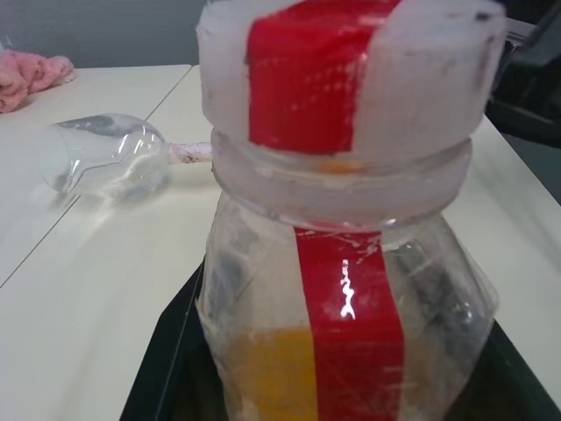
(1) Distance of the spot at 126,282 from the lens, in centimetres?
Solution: 23 cm
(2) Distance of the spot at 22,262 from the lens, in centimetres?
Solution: 25 cm
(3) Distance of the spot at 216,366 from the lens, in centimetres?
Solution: 6 cm
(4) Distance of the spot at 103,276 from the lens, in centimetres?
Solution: 23 cm
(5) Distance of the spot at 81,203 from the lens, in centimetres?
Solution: 29 cm
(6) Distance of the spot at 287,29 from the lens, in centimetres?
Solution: 8 cm
